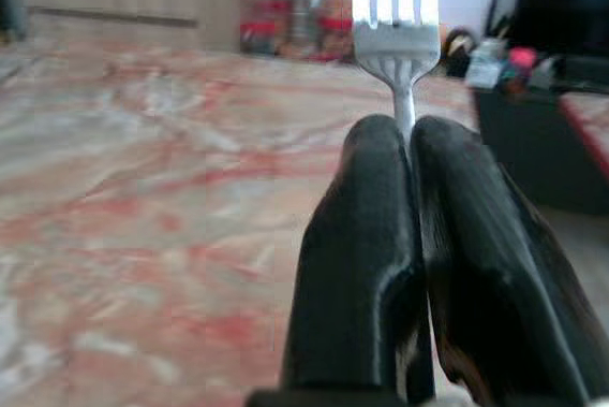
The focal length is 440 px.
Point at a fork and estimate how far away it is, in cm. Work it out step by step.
Position in the image: (399, 49)
Edge pixels: (354, 26), (437, 22)
Apparent size = sqrt((437 - 354)^2 + (26 - 22)^2) = 83 px
Actual size: about 2.3 cm
Depth = focal length * actual size / apparent size = 440 * 2.3 / 83 = 12.2 cm
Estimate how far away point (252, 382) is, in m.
0.220
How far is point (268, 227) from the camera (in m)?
0.341
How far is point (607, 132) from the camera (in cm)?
56.6
